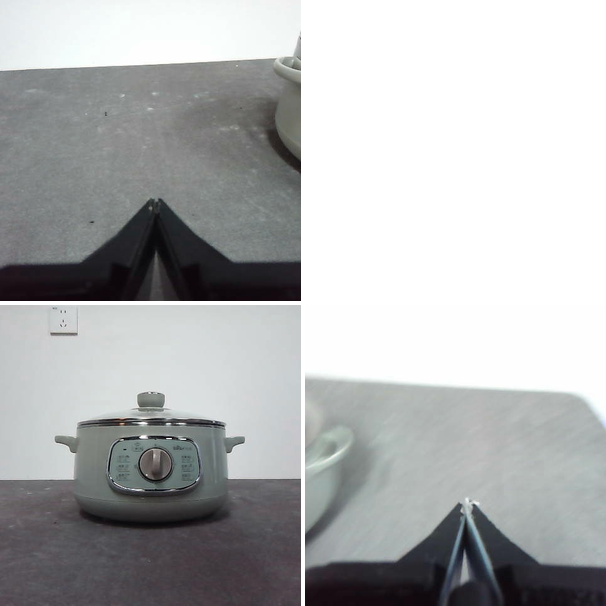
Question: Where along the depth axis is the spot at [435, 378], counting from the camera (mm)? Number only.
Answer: 782

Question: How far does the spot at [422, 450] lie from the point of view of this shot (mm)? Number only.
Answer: 574

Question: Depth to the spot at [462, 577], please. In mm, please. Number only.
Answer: 379

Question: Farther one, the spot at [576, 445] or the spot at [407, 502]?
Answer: spot at [576, 445]

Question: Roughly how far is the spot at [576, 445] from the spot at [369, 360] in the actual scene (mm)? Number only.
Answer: 557

